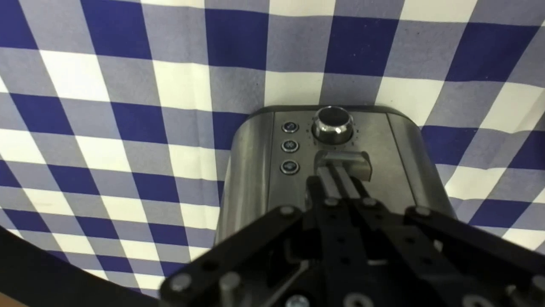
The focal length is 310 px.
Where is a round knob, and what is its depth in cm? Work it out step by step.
Pixel: (332, 120)
Opposite edges: (312, 125), (353, 125)
Size in pixels = 353 - 312 = 41 px
True size ~ 2.6 cm
Depth = focal length * true size / size in pixels = 310 * 2.6 / 41 = 19.7 cm
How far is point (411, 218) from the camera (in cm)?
12.1
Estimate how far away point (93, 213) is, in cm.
37.5
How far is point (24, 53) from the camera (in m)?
0.25
